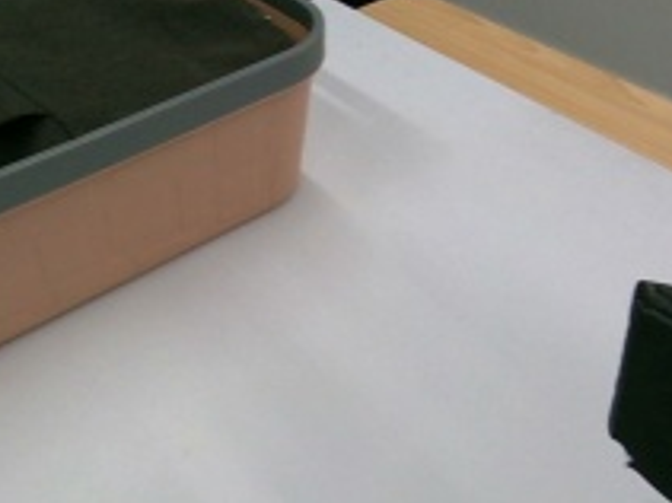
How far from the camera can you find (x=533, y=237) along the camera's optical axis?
342 mm

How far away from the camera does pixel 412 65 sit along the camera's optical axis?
0.453 m

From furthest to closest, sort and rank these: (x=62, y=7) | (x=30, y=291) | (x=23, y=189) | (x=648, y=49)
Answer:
(x=648, y=49), (x=62, y=7), (x=30, y=291), (x=23, y=189)

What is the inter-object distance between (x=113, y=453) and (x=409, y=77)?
298 mm

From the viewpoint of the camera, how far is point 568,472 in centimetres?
25.4

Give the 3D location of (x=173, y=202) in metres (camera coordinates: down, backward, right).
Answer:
(-0.021, -0.288, -0.069)

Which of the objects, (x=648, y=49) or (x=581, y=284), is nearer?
(x=581, y=284)

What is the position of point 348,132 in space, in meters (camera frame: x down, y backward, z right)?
(-0.067, -0.397, 0.005)

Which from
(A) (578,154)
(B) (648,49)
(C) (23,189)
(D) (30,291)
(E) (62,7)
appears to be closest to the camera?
(C) (23,189)

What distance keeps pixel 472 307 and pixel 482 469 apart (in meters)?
0.077

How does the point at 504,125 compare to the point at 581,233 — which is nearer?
the point at 581,233

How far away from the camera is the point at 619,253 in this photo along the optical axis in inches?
13.32

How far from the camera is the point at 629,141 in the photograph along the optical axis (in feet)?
1.432

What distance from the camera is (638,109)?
0.463 metres

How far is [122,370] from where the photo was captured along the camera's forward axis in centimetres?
26.9

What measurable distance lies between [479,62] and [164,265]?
290 mm

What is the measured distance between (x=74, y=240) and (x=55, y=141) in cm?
3.9

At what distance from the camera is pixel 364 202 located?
35.3cm

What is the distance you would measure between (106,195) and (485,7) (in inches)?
61.65

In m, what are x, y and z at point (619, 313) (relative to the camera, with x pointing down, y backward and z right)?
(0.026, -0.311, 0.117)

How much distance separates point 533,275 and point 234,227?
137 mm

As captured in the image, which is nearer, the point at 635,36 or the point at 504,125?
the point at 504,125

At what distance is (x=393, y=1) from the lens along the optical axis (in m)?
0.566
